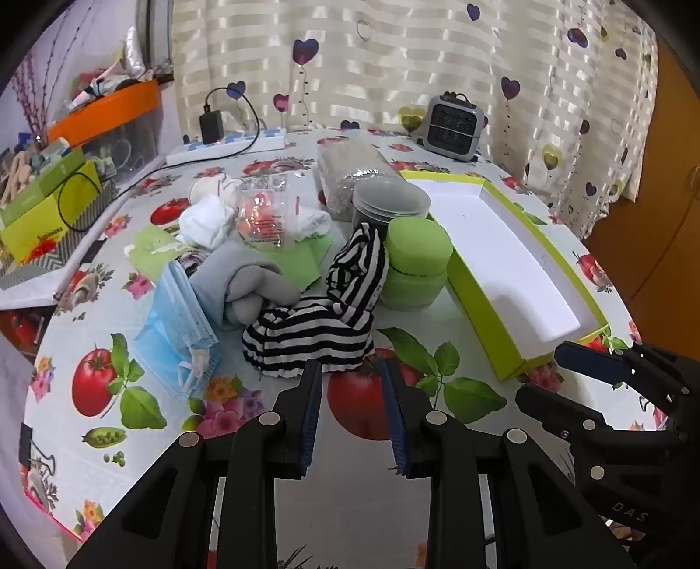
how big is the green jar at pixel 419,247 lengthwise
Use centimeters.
7.2 centimeters
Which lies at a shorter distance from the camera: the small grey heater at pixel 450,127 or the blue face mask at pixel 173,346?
the blue face mask
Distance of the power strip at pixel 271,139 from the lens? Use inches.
17.2 inches
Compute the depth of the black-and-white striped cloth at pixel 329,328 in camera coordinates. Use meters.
0.165 meters
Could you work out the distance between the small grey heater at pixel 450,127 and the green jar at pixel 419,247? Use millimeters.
439 millimeters
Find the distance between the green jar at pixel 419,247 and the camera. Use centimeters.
17.8 centimeters
